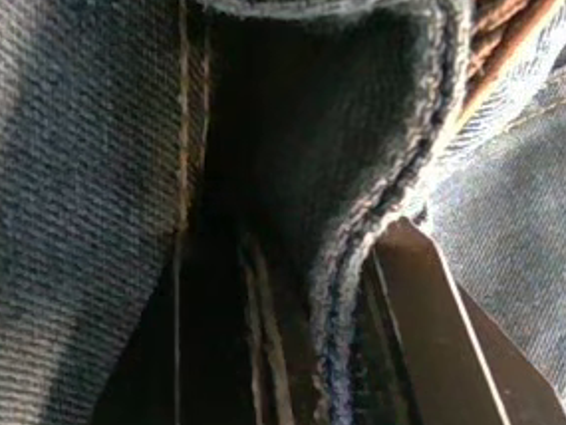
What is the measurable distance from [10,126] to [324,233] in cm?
3.0

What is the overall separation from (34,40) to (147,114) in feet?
0.053

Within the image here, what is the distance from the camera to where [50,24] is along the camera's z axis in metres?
0.072

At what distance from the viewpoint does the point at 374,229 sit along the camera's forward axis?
0.068 meters

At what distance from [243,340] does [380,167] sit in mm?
19

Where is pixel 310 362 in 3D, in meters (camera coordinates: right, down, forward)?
(0.002, 0.013, 0.069)

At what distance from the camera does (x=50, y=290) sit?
0.077 metres

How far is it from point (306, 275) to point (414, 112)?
0.061 ft

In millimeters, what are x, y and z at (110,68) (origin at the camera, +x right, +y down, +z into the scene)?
(-18, -15, 79)

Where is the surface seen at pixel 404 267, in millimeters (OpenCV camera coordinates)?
(11, 5, 73)

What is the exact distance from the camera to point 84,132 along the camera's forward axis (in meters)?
0.077

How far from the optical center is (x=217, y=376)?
0.210 ft

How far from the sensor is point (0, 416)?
0.072 meters

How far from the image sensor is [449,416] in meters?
0.061

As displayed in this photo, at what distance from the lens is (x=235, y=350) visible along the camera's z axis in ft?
0.219

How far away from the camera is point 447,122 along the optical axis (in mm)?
63
